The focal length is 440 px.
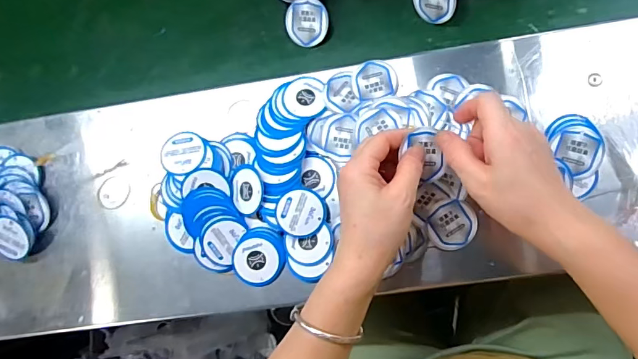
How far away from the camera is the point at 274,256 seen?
442 millimetres

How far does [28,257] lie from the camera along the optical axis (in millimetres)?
496

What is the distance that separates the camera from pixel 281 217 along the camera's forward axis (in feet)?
1.418

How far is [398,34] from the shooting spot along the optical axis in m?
0.485

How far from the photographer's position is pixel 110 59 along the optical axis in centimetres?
55.4

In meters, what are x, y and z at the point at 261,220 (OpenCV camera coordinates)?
(-0.056, 0.043, 0.451)

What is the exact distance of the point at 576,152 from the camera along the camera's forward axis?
0.381 meters

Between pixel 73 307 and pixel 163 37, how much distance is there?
0.314m

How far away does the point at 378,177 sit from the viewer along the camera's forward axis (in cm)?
34.5

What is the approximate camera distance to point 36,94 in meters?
0.583

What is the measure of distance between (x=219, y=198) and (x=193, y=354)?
39.7cm

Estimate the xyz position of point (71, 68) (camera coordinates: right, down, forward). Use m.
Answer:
(-0.282, -0.126, 0.565)

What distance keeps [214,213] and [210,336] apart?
0.359 metres

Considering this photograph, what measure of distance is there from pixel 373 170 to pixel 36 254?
0.381 metres

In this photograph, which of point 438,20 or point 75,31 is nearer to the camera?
point 438,20

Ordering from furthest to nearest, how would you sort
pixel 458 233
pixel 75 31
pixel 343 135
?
1. pixel 75 31
2. pixel 343 135
3. pixel 458 233

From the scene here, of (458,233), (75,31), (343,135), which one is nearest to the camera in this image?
(458,233)

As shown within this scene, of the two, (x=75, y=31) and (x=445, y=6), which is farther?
(x=75, y=31)

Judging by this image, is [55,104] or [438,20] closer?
[438,20]

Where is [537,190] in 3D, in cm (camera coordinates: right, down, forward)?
(15.3, 0.7, 29.0)

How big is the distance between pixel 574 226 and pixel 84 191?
1.590 feet

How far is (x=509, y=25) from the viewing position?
0.456 m

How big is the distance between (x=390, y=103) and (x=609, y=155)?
21.7 centimetres
